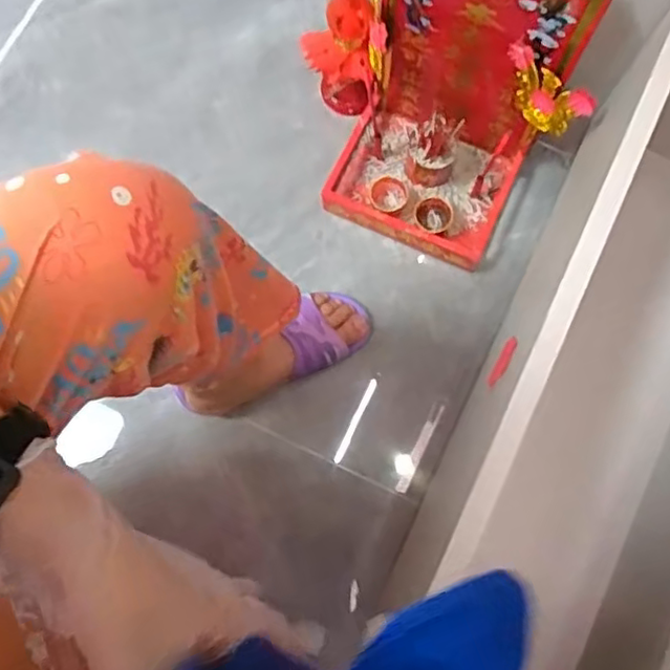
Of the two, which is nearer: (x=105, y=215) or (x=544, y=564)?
(x=105, y=215)

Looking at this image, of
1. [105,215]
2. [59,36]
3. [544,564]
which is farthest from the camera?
[59,36]

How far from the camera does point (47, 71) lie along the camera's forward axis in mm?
888

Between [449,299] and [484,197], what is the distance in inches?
5.69

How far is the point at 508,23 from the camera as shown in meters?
0.635

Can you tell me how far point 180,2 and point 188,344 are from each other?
66.6 centimetres

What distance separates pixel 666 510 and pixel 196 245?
54.7cm

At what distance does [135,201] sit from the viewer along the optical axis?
349 millimetres

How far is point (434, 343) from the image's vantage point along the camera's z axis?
0.802 m

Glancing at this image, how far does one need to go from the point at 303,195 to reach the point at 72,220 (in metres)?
0.528

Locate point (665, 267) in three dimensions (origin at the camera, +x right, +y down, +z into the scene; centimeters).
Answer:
(34.2, -7.0, 67.3)

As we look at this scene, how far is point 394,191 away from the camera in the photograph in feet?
2.711

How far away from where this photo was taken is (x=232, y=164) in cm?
85.6

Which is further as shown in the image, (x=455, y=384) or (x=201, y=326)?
(x=455, y=384)

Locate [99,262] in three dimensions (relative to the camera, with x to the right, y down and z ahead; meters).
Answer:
(-0.117, -0.036, 0.338)

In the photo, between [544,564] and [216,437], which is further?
[216,437]

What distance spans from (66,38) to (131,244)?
69.6 cm

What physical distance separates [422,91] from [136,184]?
0.560 metres

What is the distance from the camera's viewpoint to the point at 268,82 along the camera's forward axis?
0.889 meters

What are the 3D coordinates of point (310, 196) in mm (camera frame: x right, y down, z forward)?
(-30, -175, 842)

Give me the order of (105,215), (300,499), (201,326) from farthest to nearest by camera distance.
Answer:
(300,499) > (201,326) > (105,215)

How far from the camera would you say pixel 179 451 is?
786mm

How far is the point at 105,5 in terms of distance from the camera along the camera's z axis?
2.941 ft
